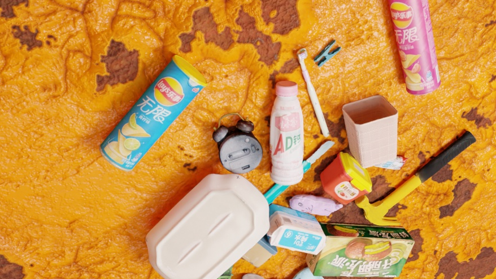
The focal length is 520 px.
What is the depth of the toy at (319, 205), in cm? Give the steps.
Opposite edges: (290, 198), (340, 208)
Actual span parallel to the image plane ≈ 11.0 cm
Span in the image = √((340 − 290)² + (208 − 198)²) = 51 px
Depth = focal length × actual span ÷ span in the image = 520 × 11.0 ÷ 51 = 112.2 cm
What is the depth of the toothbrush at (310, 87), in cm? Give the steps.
Opposite edges: (300, 49), (325, 137)
Actual span parallel to the image plane ≈ 17.6 cm
Span in the image = √((325 − 300)² + (137 − 49)²) = 91 px
Depth = focal length × actual span ÷ span in the image = 520 × 17.6 ÷ 91 = 100.6 cm
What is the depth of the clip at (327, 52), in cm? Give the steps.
Opposite edges: (314, 61), (335, 41)
Actual span parallel to the image plane ≈ 5.5 cm
Span in the image = √((335 − 314)² + (61 − 41)²) = 29 px
Depth = focal length × actual span ÷ span in the image = 520 × 5.5 ÷ 29 = 98.6 cm
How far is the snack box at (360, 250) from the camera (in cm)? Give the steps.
Opposite edges: (308, 254), (409, 256)
Actual span parallel to the image plane ≈ 23.8 cm
Span in the image = √((409 − 308)² + (256 − 254)²) = 101 px
Depth = focal length × actual span ÷ span in the image = 520 × 23.8 ÷ 101 = 122.5 cm
